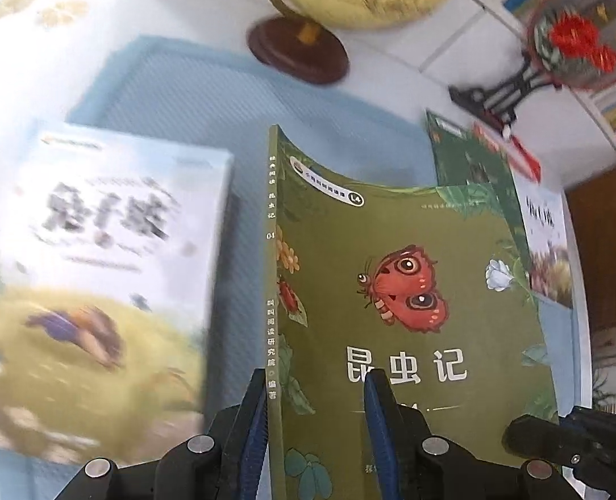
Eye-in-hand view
### The pale blue quilted mat at (163, 81) and the blurred white-and-yellow meadow-cover book at (95, 297): which of them is farther from the lens?
the pale blue quilted mat

### What's the camera depth reading for point (256, 167)? A rough figure will do.
30 cm

### Report the point-to-point distance between point (496, 108) and the blurred white-and-yellow meadow-cover book at (95, 297). A rough figure will do.
65 cm

### Point (256, 167) is how far from the pale blue quilted mat at (163, 81)? A rough figure will do.
13 cm

### Estimate the camera's range to point (123, 90). A rough figure will do.
27 cm

### distance camera point (313, 29)
A rough figure will do.
37 cm

### How far does the camera sit from point (496, 108)? A rough figure will do.
54 cm

### please estimate depth for point (224, 494)
A rough figure will do.
6 cm

